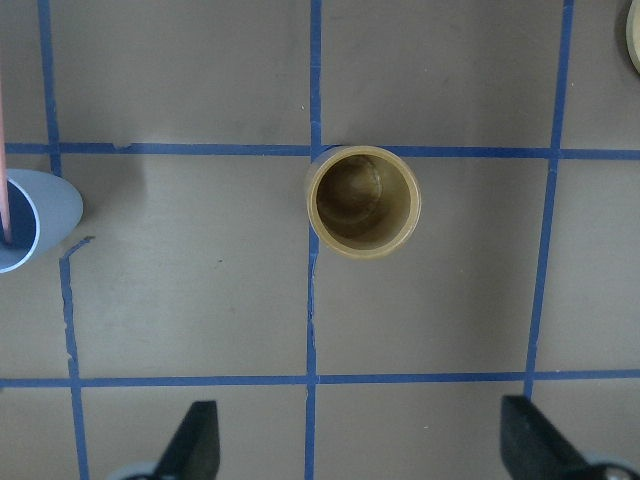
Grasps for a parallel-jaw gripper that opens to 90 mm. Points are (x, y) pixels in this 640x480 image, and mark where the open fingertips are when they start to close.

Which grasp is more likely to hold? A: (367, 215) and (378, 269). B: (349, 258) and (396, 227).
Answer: A

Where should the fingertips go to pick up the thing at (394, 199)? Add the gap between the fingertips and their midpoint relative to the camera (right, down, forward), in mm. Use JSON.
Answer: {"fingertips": [[337, 233], [340, 140]], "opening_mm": 90, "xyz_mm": [16, -51, 453]}

